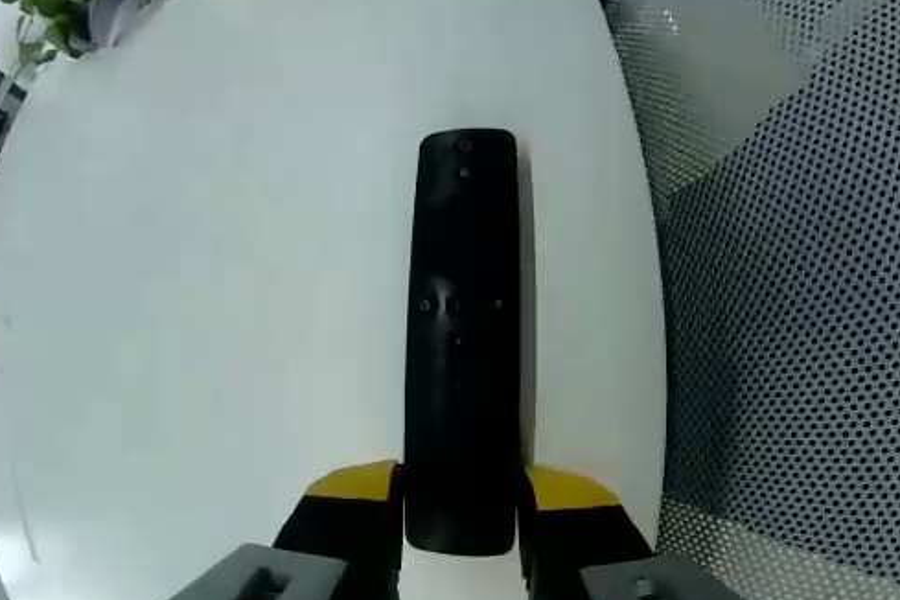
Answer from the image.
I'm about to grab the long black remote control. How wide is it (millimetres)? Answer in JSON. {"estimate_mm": 34}
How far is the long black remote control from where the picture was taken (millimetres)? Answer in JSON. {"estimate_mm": 107}
